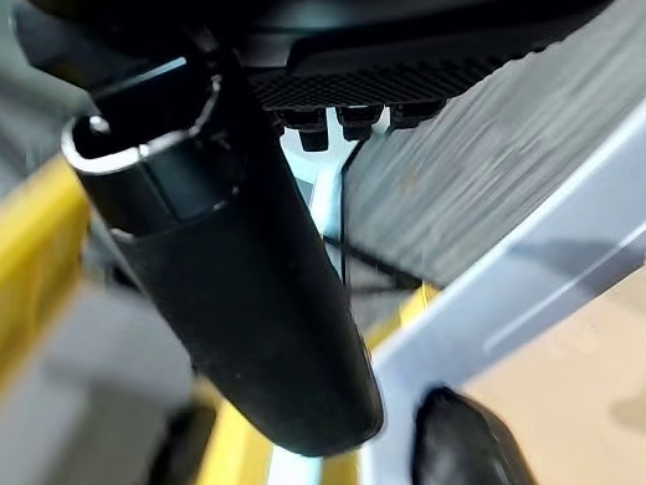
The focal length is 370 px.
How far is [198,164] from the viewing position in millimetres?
48

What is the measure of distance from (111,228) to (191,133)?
0.061ft

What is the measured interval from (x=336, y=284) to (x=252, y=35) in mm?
43

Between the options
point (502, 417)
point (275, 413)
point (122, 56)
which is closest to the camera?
point (122, 56)

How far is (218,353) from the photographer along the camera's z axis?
0.224 feet

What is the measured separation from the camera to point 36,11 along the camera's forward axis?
0.043 metres

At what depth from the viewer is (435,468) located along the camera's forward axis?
1.273 feet

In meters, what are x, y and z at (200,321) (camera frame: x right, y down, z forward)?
(-0.020, 0.013, 0.063)

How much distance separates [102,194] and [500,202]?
122.7cm

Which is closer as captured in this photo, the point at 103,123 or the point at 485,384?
the point at 103,123

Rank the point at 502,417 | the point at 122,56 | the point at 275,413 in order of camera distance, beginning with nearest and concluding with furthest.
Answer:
1. the point at 122,56
2. the point at 275,413
3. the point at 502,417

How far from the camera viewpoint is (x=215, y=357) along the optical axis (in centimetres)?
6.9

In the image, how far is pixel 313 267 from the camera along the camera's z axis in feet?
0.214

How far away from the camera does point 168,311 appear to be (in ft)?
0.204

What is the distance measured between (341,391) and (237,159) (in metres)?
0.054

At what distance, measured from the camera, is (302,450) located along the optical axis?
0.093 m

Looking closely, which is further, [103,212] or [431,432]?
[431,432]

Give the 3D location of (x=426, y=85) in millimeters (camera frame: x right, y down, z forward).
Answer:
(17, -25, 61)

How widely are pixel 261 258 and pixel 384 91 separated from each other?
35 millimetres

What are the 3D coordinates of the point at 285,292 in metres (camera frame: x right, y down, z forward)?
(-0.006, 0.008, 0.062)

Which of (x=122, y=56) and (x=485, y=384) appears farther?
(x=485, y=384)

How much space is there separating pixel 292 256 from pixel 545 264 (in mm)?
328

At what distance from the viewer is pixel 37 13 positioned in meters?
0.043
